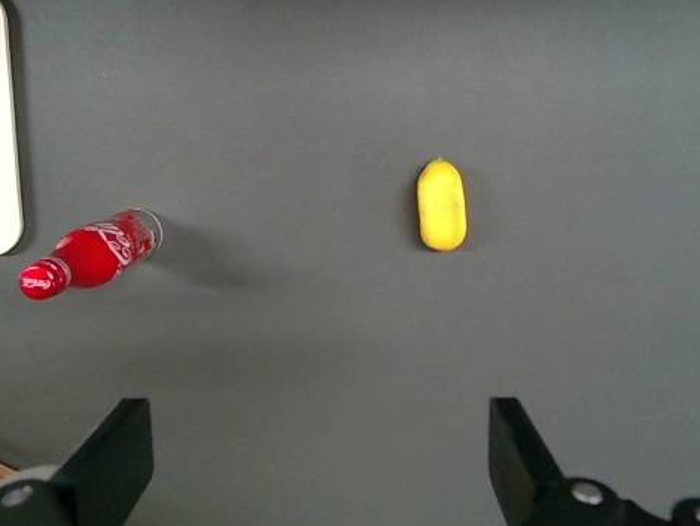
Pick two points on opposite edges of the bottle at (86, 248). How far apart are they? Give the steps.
Actual size ≈ 5.1 cm
Endpoints: (76, 228), (104, 283)
Size in the image = √((104 − 76)² + (283 − 228)²) = 62 px
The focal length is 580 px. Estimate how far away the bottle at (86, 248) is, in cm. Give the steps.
Distance from the camera = focal length × actual size ÷ size in the image = 580 × 5.1 ÷ 62 = 47.7 cm
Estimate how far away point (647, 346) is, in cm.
60.2
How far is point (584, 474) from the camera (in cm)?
62.3
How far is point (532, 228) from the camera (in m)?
0.585
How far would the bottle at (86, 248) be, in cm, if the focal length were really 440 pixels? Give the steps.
Distance from the camera = focal length × actual size ÷ size in the image = 440 × 5.1 ÷ 62 = 36.2 cm
